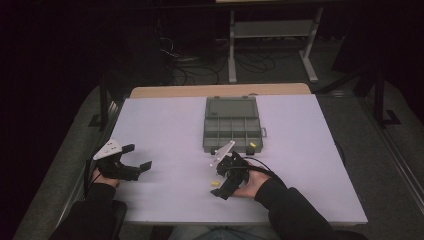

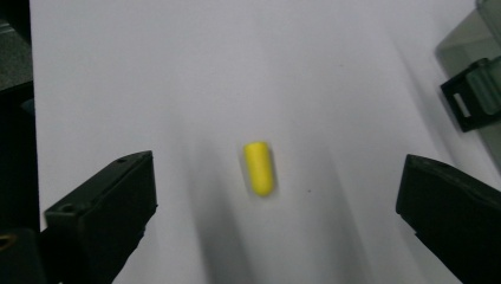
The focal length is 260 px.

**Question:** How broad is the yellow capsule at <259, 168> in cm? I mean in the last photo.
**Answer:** 1.2

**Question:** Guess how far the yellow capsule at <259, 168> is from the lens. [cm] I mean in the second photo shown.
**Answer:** 11.9

